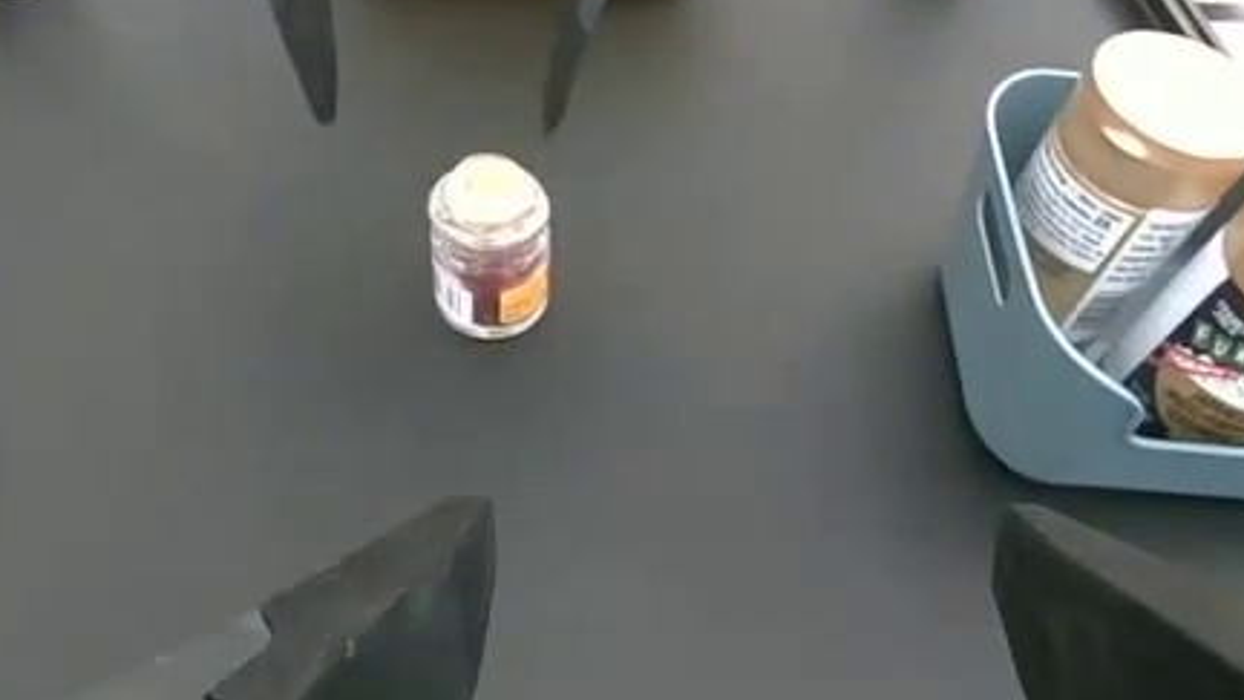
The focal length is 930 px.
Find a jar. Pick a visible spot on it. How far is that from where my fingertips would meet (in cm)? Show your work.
Where the fingertips would meet: at (757, 530), depth ≈ 10.9 cm
Jar: at (488, 246), depth ≈ 29.9 cm
Forward = object depth - fingertip depth = 29.9 - 10.9 = 19.0 cm
Right of the fingertips ≈ -6.8 cm
Down from the fingertips ≈ -5.9 cm
Total distance = √(forward² + right² + down²) = √(19.0² + (-6.8)² + (-5.9)²) = 21.0 cm
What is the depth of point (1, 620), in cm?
26.1
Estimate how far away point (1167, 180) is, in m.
0.282
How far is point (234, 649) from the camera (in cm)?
6.6
